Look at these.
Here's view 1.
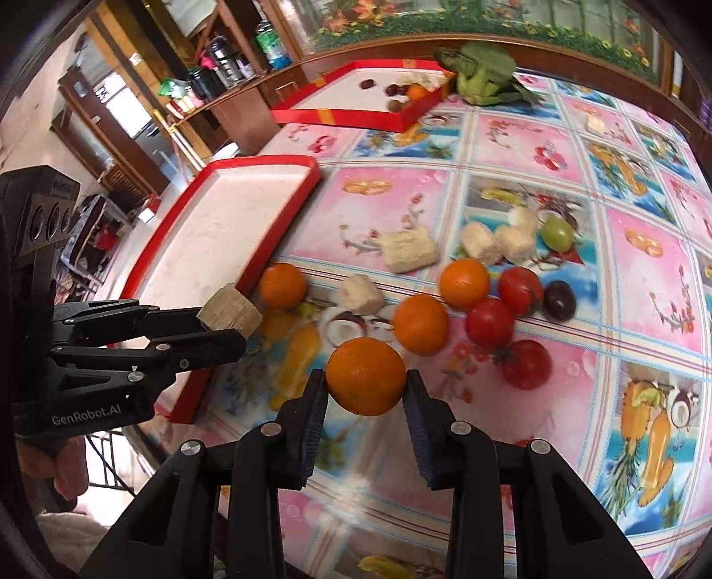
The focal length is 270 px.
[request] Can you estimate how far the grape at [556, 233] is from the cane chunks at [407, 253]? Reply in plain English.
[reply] The cane chunks at [407, 253] and the grape at [556, 233] sit about 116 mm from each other.
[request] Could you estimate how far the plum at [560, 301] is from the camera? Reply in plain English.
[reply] The camera is separated from the plum at [560, 301] by 139 mm.
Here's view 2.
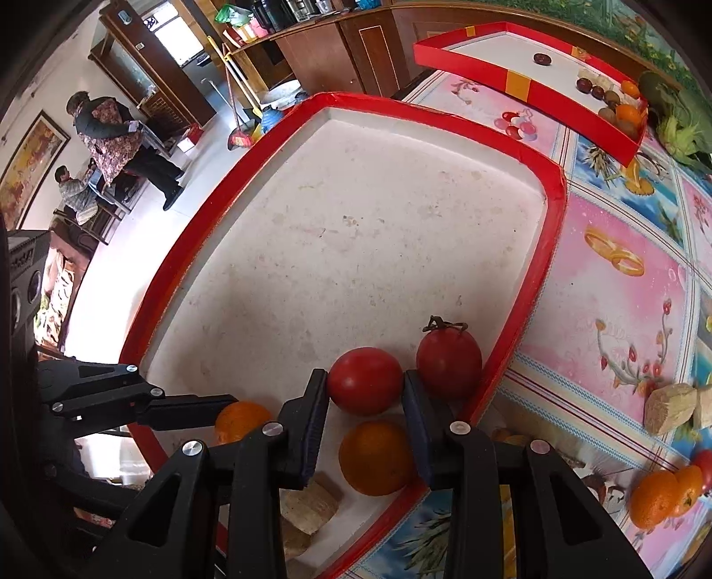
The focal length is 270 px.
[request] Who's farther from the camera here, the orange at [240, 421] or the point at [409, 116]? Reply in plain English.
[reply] From the camera's viewpoint, the farther of the orange at [240, 421] and the point at [409, 116] is the point at [409, 116].
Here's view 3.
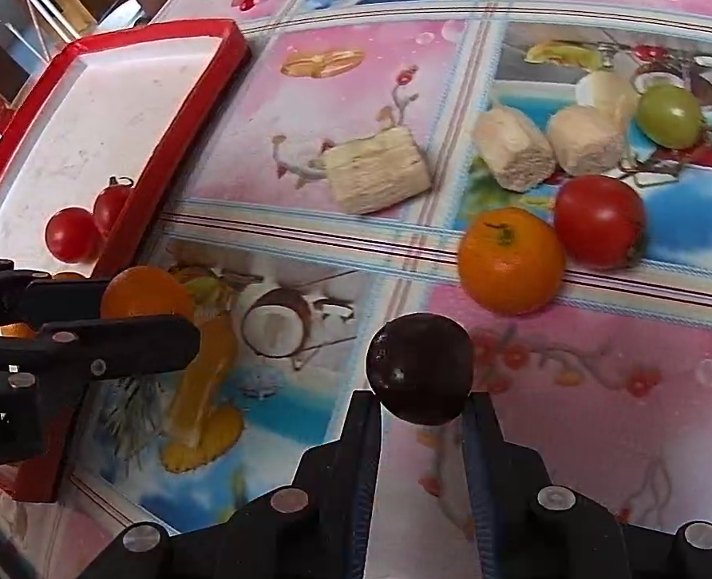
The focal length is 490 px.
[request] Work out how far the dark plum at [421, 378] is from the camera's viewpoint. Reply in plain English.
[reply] From the look of it, the dark plum at [421, 378] is 113 mm from the camera.
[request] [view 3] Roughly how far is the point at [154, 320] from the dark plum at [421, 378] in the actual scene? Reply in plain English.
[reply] The Euclidean distance from the point at [154, 320] to the dark plum at [421, 378] measures 86 mm.
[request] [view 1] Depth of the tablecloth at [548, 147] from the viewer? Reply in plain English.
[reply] The tablecloth at [548, 147] has a depth from the camera of 222 mm.
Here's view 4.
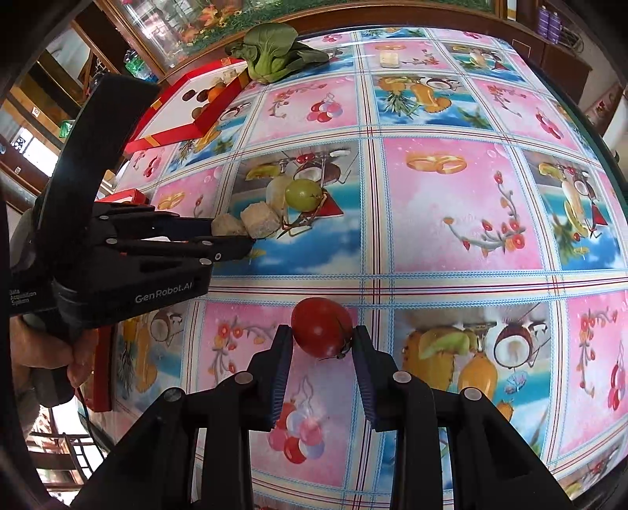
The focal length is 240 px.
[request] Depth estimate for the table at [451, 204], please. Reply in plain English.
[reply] The z-distance from the camera to the table at [451, 204] is 157 mm.
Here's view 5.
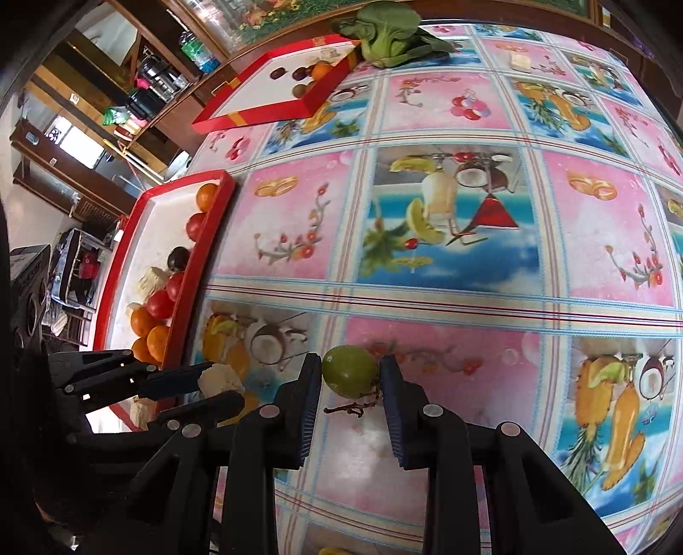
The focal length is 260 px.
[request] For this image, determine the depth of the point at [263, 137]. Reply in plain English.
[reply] From the lens, the point at [263, 137] is about 282 mm away.
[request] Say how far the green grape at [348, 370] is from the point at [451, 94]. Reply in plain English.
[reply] Measured in 3D, the distance from the green grape at [348, 370] to the point at [451, 94] is 278 mm.
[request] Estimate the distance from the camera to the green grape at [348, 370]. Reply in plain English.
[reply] The distance from the camera to the green grape at [348, 370] is 114 mm.
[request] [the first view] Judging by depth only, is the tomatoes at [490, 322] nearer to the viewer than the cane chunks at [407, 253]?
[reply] yes
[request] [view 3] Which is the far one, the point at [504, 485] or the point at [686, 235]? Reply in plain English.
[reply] From the camera's viewpoint, the farther of the point at [504, 485] and the point at [686, 235] is the point at [686, 235].
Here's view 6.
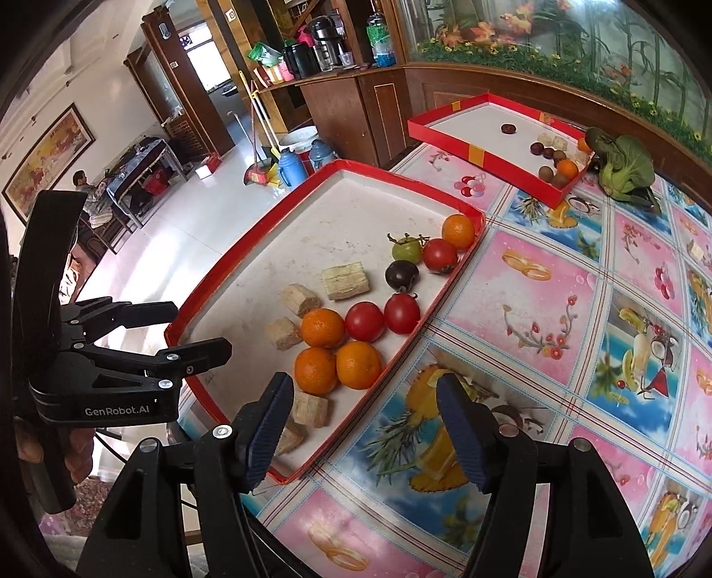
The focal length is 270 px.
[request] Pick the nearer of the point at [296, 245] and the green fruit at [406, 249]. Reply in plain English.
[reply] Looking at the point at [296, 245] and the green fruit at [406, 249], what sits nearer the lens is the green fruit at [406, 249].
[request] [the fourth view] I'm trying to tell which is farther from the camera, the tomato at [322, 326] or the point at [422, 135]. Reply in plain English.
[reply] Between the tomato at [322, 326] and the point at [422, 135], the more distant from the lens is the point at [422, 135].
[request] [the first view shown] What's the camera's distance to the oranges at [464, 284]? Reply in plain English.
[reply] The camera sees the oranges at [464, 284] at a depth of 155 mm.
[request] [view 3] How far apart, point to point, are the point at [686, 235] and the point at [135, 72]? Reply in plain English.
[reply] The vector from the point at [686, 235] to the point at [135, 72] has a length of 364 mm.
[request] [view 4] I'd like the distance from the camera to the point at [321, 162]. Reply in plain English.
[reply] Seen from the camera, the point at [321, 162] lies at a depth of 198 mm.
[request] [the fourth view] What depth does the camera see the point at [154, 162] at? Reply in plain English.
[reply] The camera sees the point at [154, 162] at a depth of 303 mm.
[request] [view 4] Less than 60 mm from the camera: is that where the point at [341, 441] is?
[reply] no
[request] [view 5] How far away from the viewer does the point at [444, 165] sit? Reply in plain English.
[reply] The estimated depth of the point at [444, 165] from the camera is 177 mm.
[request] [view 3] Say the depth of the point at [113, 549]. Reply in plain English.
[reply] Along the camera's viewing axis, the point at [113, 549] is 67 mm out.
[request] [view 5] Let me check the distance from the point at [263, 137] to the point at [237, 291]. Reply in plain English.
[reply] A straight line from the point at [263, 137] to the point at [237, 291] would be 212 mm long.
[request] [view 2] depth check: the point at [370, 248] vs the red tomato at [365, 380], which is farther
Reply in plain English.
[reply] Between the point at [370, 248] and the red tomato at [365, 380], the more distant from the lens is the point at [370, 248].
